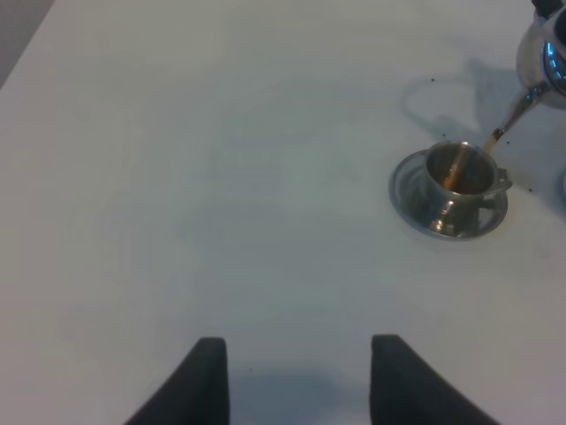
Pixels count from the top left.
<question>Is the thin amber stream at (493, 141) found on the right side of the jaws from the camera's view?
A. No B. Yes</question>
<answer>B</answer>
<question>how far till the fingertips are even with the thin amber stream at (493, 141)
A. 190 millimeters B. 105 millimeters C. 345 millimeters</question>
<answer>C</answer>
